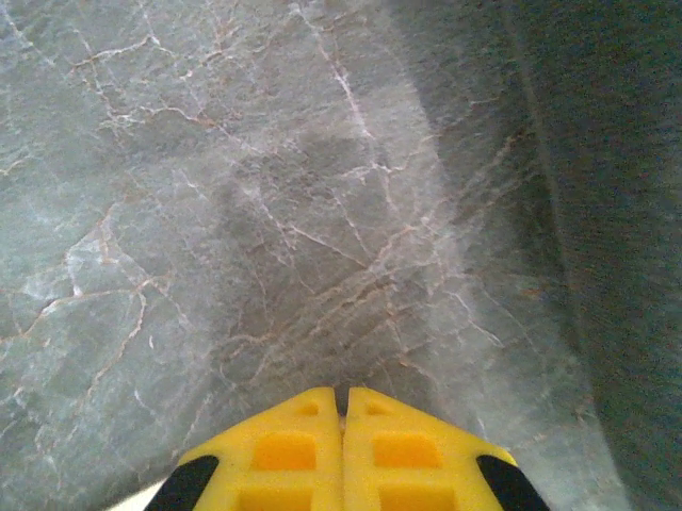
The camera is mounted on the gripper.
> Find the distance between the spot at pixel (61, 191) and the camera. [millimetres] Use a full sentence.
From where the picture was taken, the spot at pixel (61, 191) is about 92 mm away.
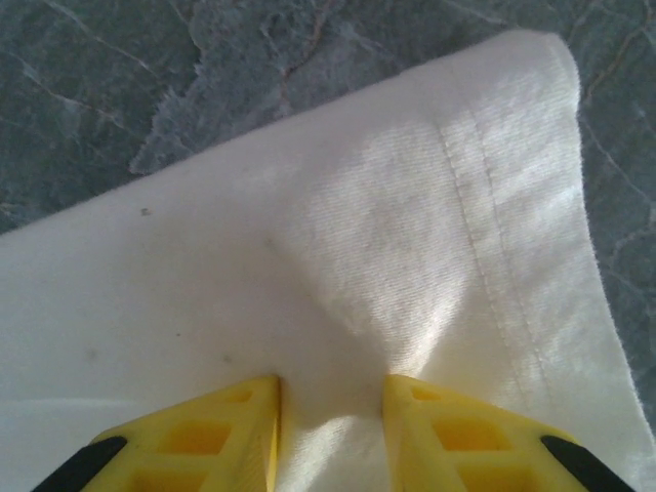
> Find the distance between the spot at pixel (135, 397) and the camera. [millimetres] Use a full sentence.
From where the picture was taken, the spot at pixel (135, 397) is about 90 mm away.
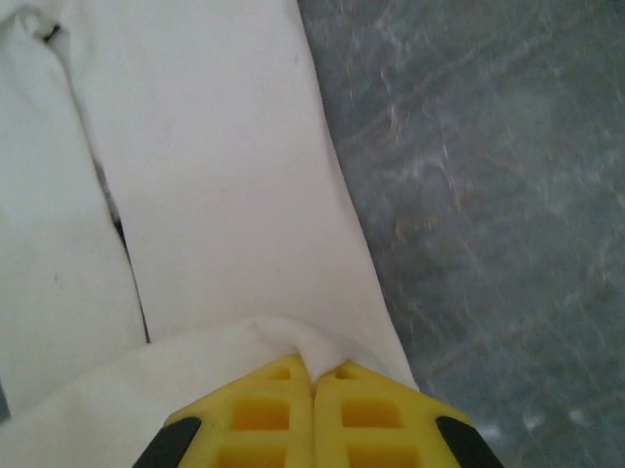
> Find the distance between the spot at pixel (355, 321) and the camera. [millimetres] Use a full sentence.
From where the picture was taken, the spot at pixel (355, 321) is about 186 mm away.
